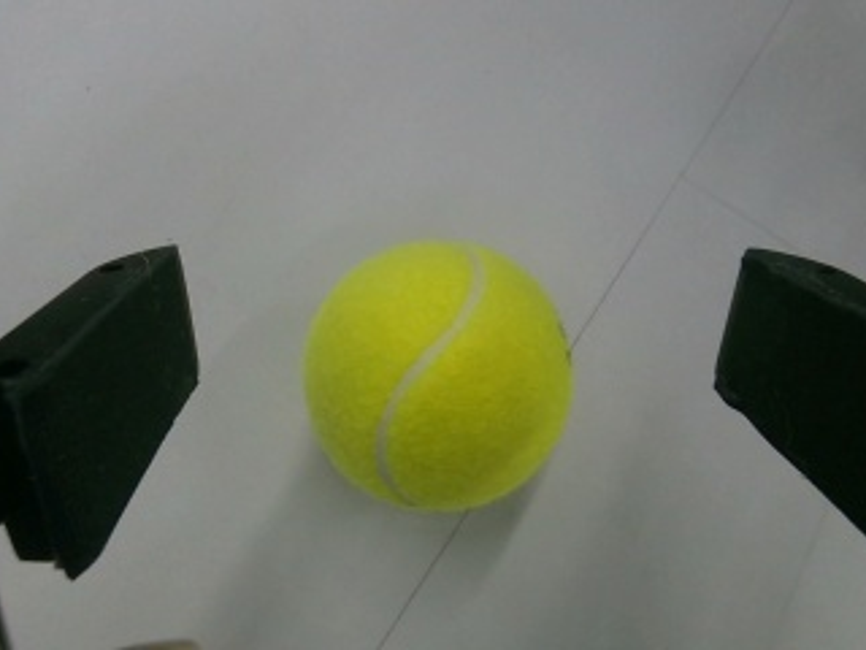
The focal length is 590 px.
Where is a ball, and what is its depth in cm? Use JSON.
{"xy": [437, 369], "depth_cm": 11.8}
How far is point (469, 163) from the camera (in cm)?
21.1
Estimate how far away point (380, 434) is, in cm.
12.2
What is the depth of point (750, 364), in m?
0.08
